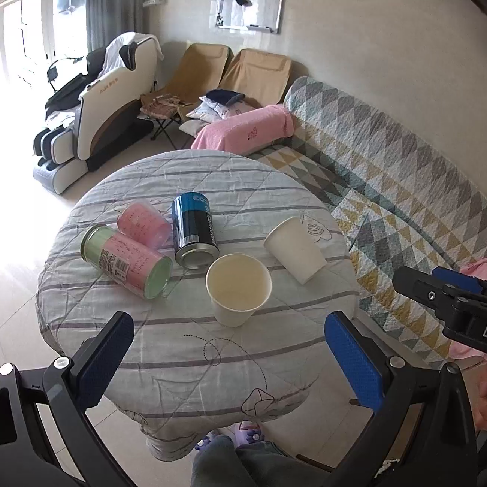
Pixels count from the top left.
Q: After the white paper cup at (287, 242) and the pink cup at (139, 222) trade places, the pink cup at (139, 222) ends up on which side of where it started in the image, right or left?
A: right
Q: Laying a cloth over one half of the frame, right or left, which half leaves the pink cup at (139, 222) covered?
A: left
